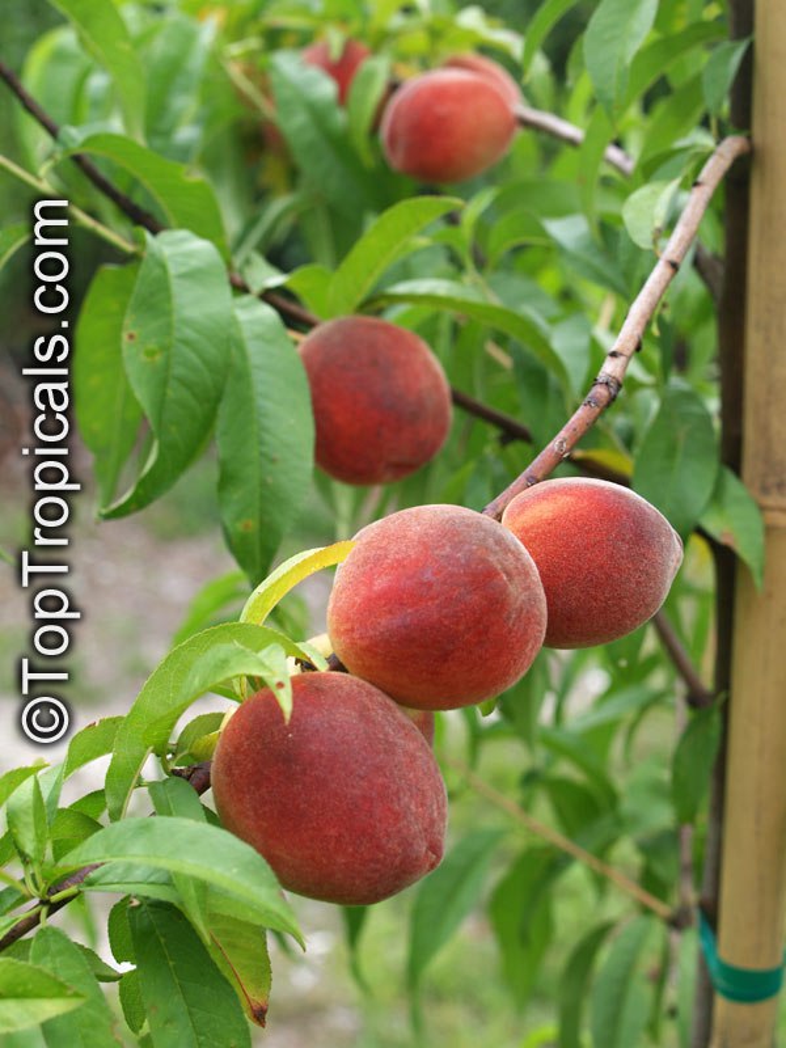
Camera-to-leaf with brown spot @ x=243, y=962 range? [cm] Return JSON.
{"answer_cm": 51.9}

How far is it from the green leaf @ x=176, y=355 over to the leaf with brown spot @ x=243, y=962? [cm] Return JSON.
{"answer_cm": 25.6}

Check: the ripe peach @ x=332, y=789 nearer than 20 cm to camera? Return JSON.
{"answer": false}

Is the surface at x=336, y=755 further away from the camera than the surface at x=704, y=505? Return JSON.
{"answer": false}

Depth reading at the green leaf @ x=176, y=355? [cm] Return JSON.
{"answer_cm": 69.4}

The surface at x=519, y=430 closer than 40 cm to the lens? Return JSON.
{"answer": false}

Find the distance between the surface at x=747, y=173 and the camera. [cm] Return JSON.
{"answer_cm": 75.7}

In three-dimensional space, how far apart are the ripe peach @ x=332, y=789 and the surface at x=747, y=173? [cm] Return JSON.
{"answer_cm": 37.8}

